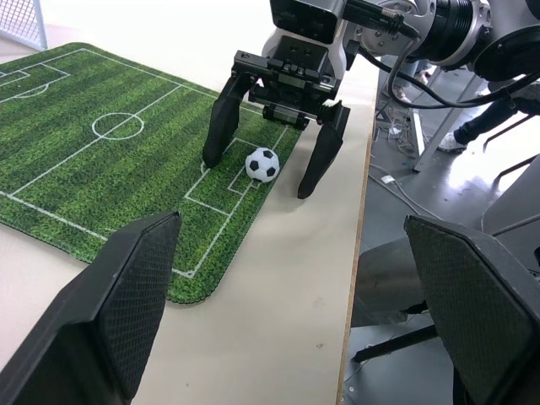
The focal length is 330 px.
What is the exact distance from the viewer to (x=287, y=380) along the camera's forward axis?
0.134 metres

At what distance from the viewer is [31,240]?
0.154 meters

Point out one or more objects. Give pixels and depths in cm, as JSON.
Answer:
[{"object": "ball", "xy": [262, 164], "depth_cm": 21.2}]

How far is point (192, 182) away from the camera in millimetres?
205

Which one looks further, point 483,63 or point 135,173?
point 483,63

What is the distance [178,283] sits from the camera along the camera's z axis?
0.499ft

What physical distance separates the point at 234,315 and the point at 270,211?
0.074 meters

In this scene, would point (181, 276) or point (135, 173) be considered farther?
point (135, 173)

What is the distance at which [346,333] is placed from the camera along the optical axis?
0.154 meters

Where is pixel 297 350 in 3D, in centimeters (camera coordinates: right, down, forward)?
(1.1, 6.6, 14.4)

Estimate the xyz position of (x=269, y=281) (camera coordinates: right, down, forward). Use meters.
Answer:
(-0.001, 0.041, 0.167)

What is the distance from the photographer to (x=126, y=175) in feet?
0.644

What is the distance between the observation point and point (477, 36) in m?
0.295

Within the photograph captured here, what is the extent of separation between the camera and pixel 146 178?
19.9 cm

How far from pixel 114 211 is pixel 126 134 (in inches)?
2.93

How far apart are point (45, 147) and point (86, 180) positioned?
0.041 meters

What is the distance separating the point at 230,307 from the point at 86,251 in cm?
7.3

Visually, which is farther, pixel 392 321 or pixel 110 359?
pixel 392 321
